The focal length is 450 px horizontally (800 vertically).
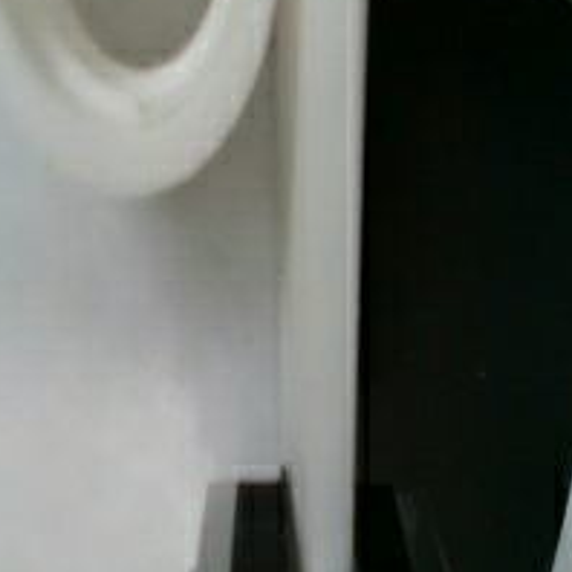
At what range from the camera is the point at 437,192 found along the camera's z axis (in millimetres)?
92

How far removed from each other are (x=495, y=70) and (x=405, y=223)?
0.023 m

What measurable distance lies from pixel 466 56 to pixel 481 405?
0.146 ft

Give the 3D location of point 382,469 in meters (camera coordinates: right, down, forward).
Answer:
(0.022, 0.023, 0.103)

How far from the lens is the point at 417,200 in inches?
3.60

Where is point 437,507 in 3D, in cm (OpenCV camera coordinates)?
(3.6, 2.9, 10.8)

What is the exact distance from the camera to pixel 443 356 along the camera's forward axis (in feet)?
0.328

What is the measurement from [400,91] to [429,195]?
0.014 metres

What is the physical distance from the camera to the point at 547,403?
0.107m

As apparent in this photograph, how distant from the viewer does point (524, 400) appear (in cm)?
10.6

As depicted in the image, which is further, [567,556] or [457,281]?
[567,556]

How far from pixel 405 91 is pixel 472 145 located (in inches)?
0.61

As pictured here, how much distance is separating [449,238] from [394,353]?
0.058ft

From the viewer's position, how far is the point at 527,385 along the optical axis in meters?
0.105

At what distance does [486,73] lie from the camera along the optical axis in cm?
8.9

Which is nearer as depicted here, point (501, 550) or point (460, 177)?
point (460, 177)

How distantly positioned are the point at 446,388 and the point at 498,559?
33 millimetres

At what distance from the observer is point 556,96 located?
3.62 inches

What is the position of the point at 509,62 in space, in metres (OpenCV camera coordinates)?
(0.043, -0.024, 0.089)

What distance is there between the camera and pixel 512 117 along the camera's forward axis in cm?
9.1
